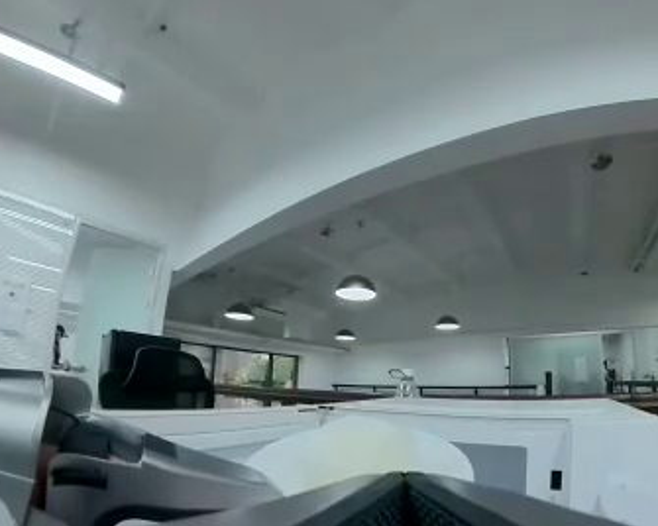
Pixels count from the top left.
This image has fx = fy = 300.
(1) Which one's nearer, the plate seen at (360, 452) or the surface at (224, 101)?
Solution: The plate seen at (360, 452).
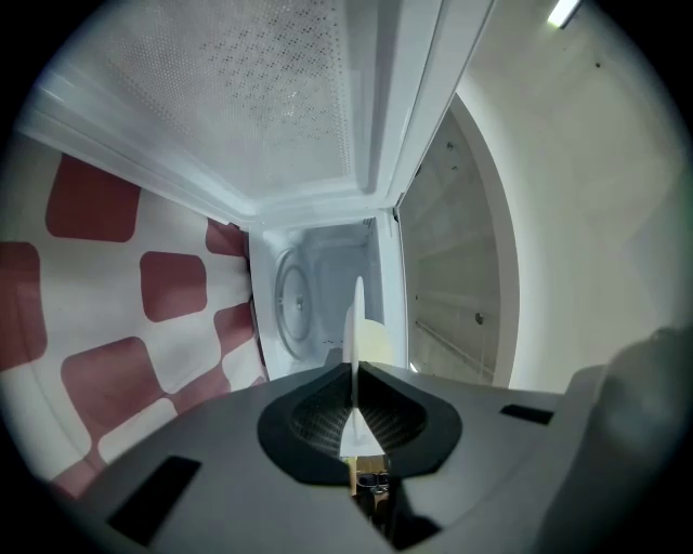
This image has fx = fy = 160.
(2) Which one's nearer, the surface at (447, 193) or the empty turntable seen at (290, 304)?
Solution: The empty turntable seen at (290, 304).
